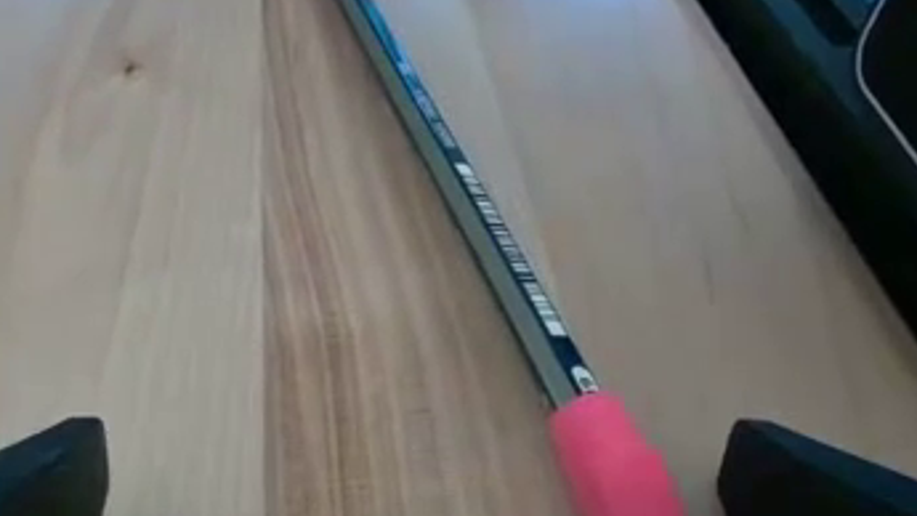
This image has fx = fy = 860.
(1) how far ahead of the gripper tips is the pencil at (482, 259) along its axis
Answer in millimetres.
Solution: 37 mm
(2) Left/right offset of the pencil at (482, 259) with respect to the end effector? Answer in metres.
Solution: 0.013 m right
